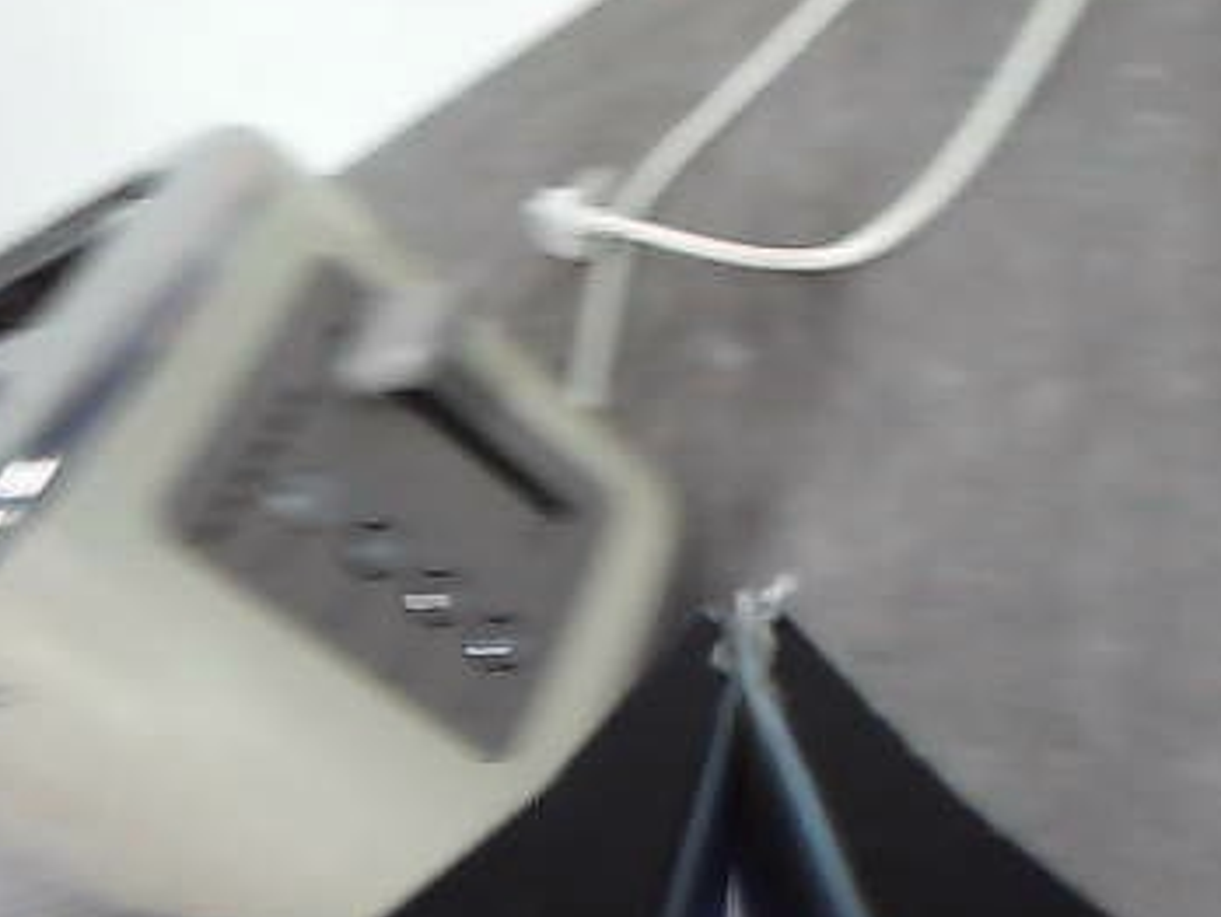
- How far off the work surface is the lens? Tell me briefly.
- The camera is at 26.6 cm.
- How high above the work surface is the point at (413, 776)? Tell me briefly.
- It's 6.7 cm up.
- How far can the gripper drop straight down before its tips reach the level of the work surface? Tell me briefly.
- I'd estimate 18.3 cm.
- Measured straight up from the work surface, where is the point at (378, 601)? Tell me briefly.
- Its height is 9.9 cm.
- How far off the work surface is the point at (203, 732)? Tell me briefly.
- It's 11.3 cm up.
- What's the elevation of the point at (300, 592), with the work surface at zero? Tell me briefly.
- It's 11.7 cm up.
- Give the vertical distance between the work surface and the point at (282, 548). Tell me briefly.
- It's 12.6 cm up.
